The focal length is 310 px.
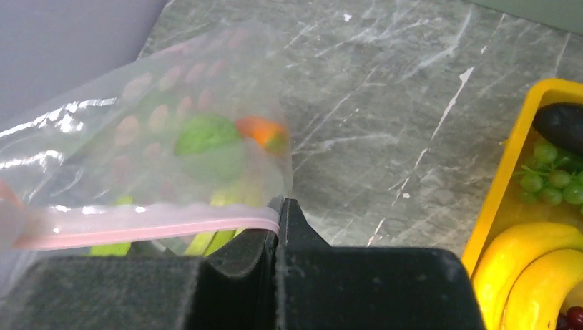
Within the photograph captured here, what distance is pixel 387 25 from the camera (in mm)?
414

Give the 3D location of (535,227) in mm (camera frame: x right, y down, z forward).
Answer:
(231, 60, 287)

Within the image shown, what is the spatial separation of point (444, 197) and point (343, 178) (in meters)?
0.125

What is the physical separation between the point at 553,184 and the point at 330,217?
0.789 ft

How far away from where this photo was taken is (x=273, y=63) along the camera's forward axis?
465 millimetres

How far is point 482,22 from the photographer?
37.4cm

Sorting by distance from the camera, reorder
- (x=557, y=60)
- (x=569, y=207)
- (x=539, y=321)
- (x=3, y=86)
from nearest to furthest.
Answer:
(x=539, y=321) < (x=569, y=207) < (x=557, y=60) < (x=3, y=86)

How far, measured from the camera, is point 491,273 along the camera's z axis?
292 millimetres

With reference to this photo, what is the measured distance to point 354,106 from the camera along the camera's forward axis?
416 millimetres

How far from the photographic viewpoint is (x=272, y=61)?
18.35 inches

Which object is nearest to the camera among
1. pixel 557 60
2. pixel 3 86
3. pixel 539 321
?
pixel 539 321

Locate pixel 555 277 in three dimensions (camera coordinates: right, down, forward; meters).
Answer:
(0.234, 0.100, 0.268)

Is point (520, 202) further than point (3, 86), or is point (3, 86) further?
point (3, 86)

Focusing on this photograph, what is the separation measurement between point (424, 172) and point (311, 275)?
0.380 m

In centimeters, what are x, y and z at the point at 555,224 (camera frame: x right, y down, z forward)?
(24.8, 5.6, 28.4)

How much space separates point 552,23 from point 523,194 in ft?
0.648

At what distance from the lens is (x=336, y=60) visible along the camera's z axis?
43.2 centimetres

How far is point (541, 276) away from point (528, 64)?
23.7 cm

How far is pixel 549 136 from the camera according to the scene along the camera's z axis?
0.294 metres

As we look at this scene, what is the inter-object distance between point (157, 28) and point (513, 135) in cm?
56.5

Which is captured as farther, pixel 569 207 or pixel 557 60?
pixel 557 60

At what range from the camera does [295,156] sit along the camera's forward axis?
1.434 ft

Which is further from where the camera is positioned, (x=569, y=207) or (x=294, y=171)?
(x=294, y=171)
